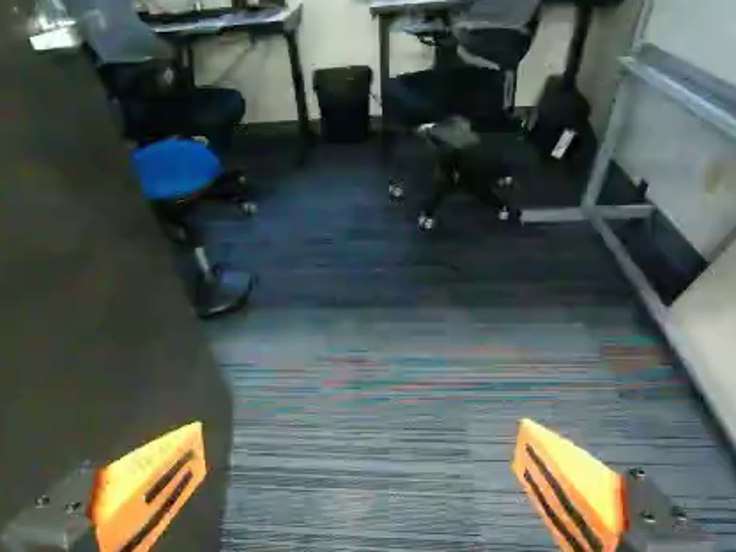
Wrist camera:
**Question:** In this image, is the black bin narrower than 0.46 ft?
**Answer:** no

**Question:** Quick check: how far is the blue stool seen at (177, 168) from the black bin seen at (342, 89)?
**Answer:** approx. 5.6 ft

